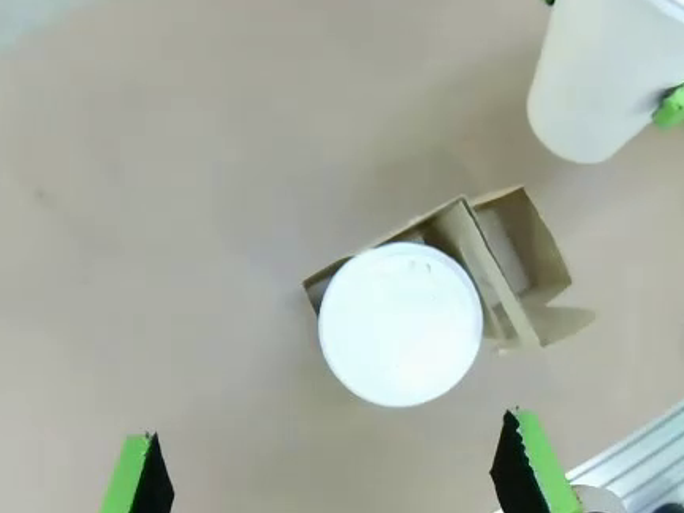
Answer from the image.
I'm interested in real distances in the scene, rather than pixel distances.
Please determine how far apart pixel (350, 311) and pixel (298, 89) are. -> 24.1 cm
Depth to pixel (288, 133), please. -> 49.4 cm
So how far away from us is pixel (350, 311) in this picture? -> 34.9 cm
